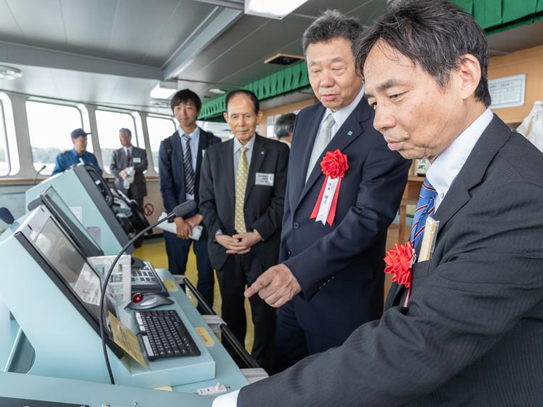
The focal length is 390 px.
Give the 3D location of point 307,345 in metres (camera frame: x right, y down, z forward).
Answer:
(0.15, 0.58, 1.59)

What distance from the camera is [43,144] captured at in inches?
297

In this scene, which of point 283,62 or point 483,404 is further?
point 283,62

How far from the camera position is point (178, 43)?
4.98 m

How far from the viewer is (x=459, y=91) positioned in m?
0.67

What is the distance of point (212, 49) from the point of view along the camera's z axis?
4754 millimetres

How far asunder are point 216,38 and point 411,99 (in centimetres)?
406

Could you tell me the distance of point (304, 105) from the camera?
676 centimetres

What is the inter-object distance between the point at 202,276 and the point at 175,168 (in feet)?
2.92

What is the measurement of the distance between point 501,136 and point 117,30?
190 inches

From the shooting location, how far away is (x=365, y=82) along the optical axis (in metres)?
0.76

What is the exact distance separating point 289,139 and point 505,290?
3648mm

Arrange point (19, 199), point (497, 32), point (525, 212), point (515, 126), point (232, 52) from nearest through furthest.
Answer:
1. point (525, 212)
2. point (497, 32)
3. point (515, 126)
4. point (232, 52)
5. point (19, 199)

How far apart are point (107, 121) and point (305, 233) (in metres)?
8.69

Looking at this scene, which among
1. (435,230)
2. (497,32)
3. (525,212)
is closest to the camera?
(525,212)

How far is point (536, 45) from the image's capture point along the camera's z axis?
3444mm

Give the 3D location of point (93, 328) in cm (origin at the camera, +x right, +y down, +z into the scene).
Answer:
(-41, 28, 89)

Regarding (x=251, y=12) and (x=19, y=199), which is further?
(x=19, y=199)

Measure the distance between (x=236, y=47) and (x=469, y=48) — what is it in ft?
14.5

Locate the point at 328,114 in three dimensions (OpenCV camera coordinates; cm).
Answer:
(23, -36, 156)

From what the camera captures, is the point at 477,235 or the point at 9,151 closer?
the point at 477,235

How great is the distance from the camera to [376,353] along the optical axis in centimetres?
57

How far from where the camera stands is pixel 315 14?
3563 mm
